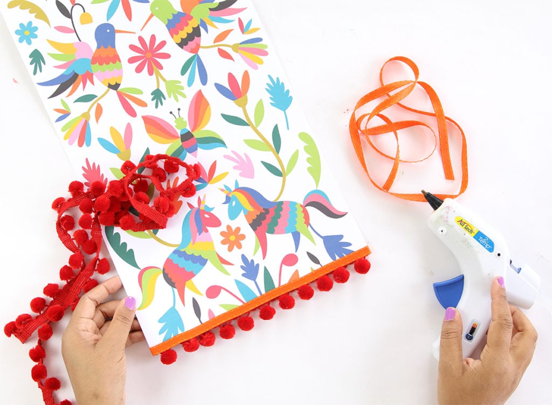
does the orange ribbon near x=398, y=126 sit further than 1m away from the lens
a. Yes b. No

b.

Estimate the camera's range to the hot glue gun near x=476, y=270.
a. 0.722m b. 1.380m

a.

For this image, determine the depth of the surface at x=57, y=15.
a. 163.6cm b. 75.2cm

b.

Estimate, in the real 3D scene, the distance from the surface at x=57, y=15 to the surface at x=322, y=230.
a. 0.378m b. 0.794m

a.

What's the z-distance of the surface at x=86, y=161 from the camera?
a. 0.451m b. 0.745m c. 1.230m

b.

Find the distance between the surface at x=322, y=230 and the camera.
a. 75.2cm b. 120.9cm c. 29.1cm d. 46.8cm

a.

